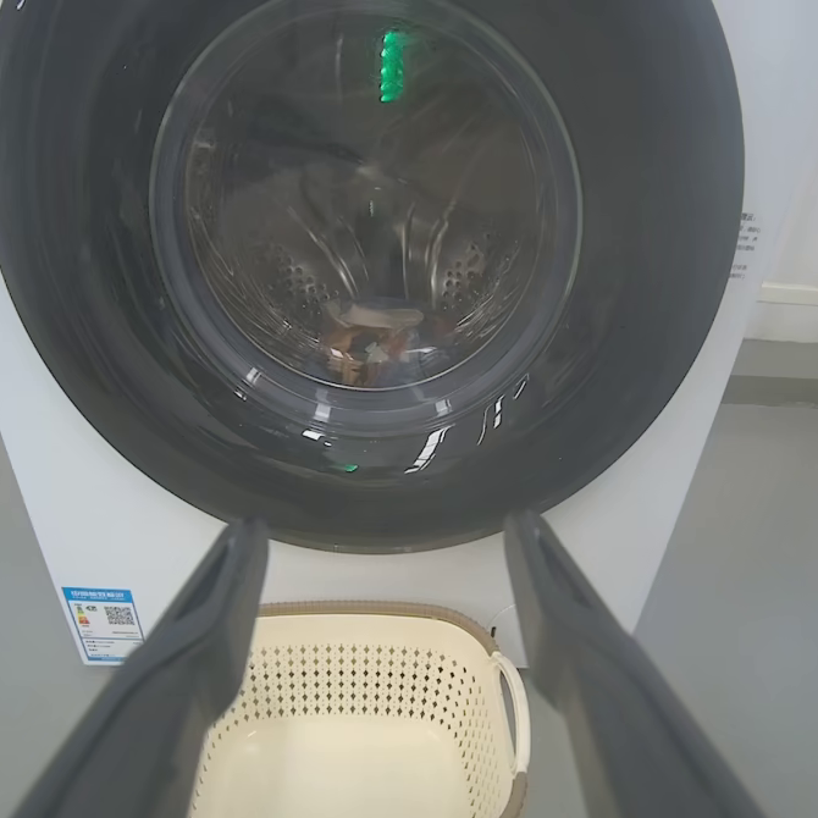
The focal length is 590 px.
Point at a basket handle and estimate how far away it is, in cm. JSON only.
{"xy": [497, 657], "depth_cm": 49.0}
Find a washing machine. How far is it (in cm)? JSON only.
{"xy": [481, 364], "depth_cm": 46.5}
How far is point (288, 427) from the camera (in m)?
0.461
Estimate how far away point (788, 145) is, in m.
0.379
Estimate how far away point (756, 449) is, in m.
1.110
